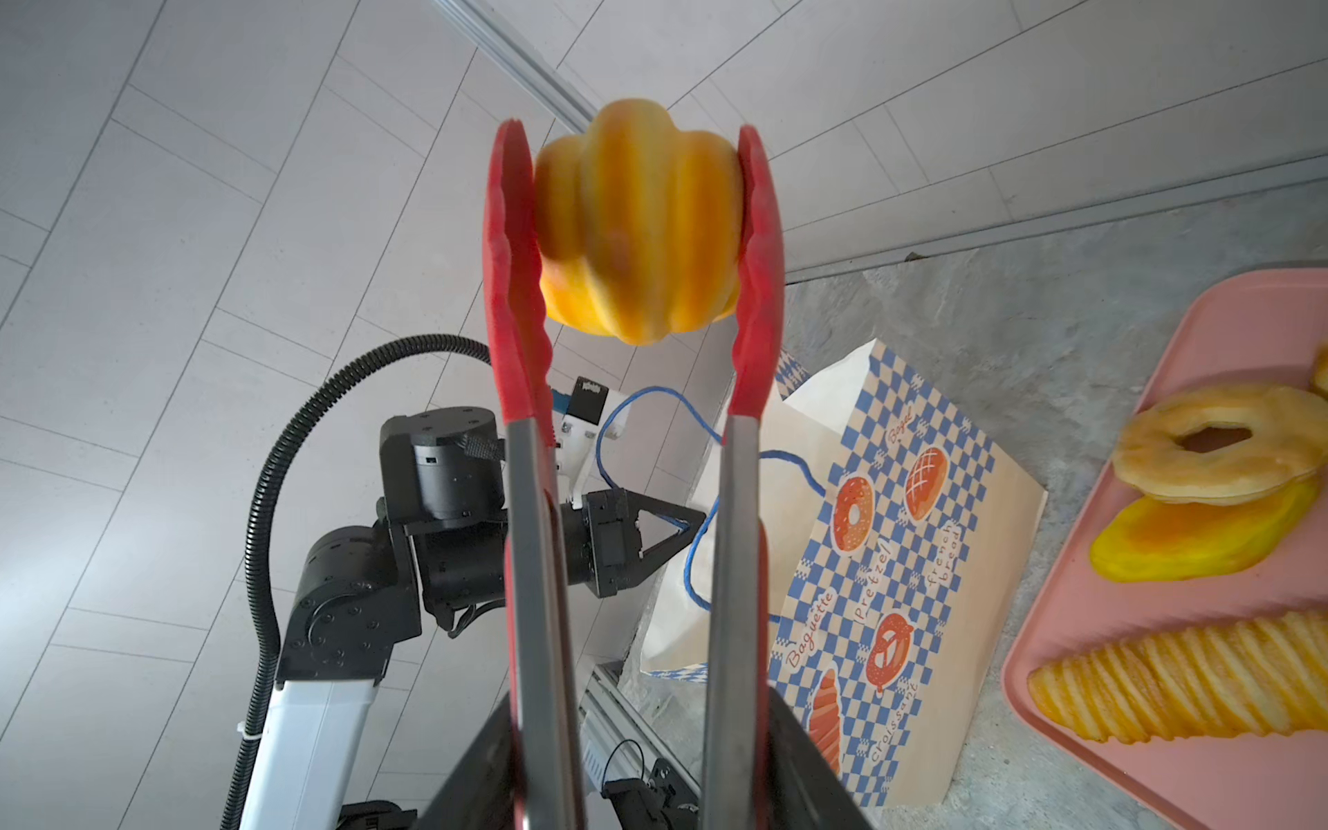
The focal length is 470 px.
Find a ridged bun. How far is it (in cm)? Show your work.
Pixel: (639, 230)
Opposite edges: (537, 222), (743, 222)
Span in pixels = 743 − 537 = 206 px
Actual span ≈ 5.4 cm
Depth = focal length × actual span / span in pixels = 470 × 5.4 / 206 = 12.3 cm
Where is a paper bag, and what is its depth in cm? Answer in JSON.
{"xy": [884, 574], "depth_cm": 33.0}
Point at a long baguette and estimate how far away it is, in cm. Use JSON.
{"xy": [1186, 683], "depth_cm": 30.5}
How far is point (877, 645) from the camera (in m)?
0.336
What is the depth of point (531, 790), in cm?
7.5
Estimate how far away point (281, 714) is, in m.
0.263
